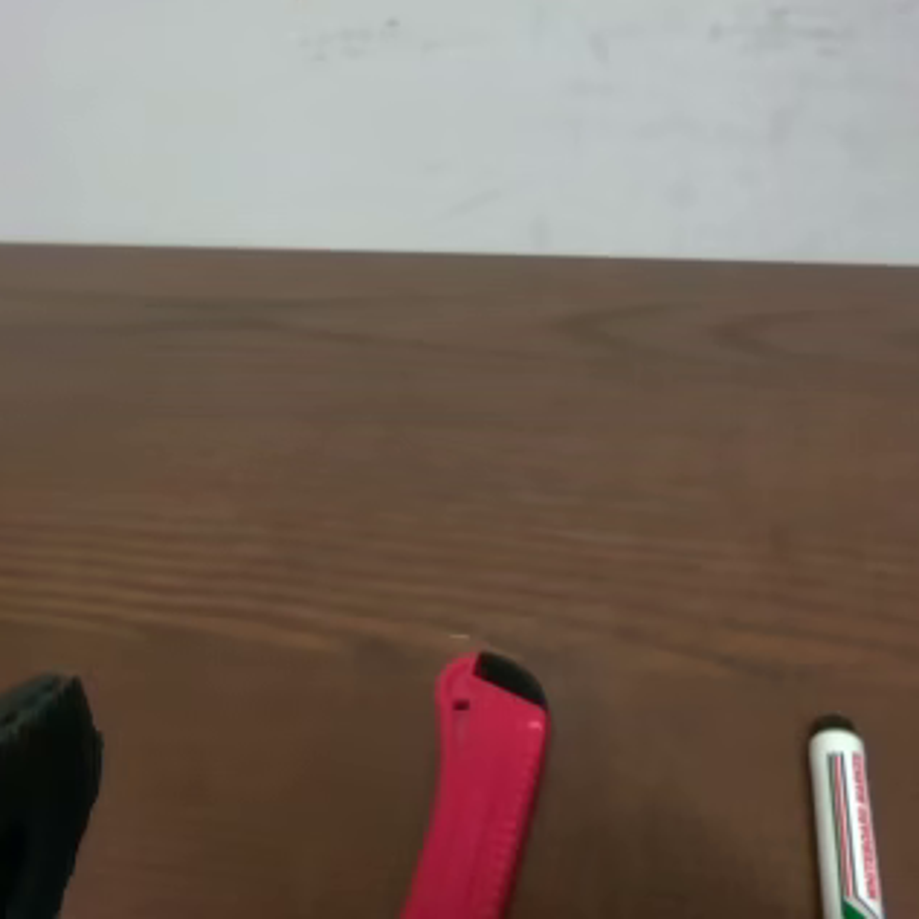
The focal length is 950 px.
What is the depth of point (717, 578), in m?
0.360
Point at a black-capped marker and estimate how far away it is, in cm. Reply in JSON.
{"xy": [839, 818], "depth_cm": 25.8}
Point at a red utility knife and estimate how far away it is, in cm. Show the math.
Position in the image: (479, 804)
Opposite edges: (435, 784), (536, 799)
Size in pixels = sqrt((536 - 435)**2 + (799 - 784)**2) = 102 px
Physical size ~ 2.9 cm
Distance from the camera = focal length * physical size / size in pixels = 950 * 2.9 / 102 = 27.0 cm
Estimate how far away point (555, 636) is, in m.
0.336
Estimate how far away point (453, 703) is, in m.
0.296
